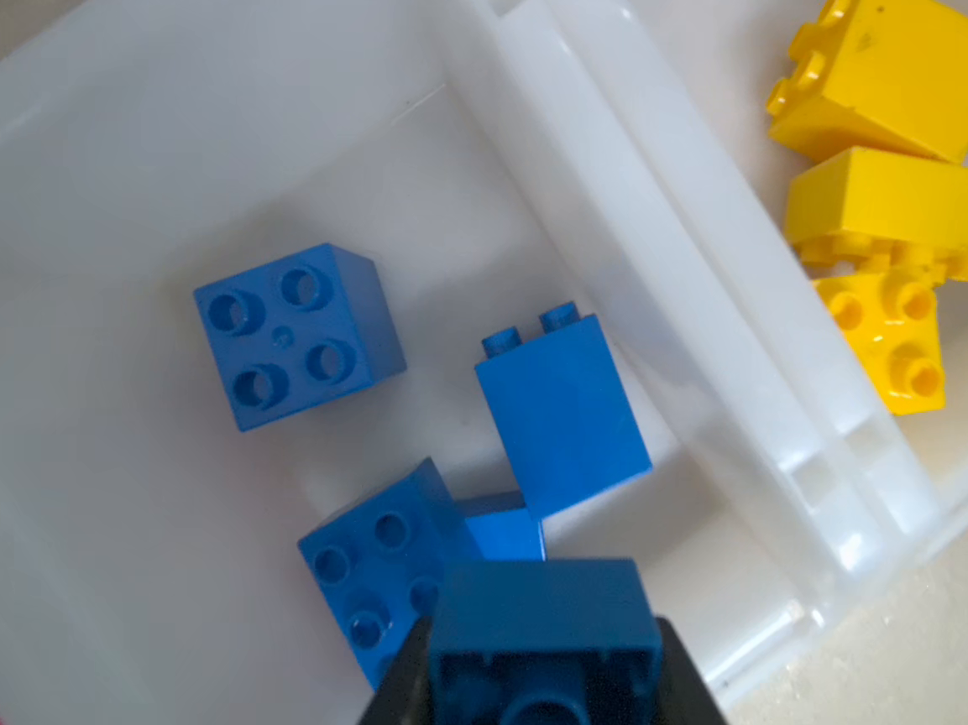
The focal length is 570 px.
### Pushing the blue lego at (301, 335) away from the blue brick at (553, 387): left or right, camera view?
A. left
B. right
A.

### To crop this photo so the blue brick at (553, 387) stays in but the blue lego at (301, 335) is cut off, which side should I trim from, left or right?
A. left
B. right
A.

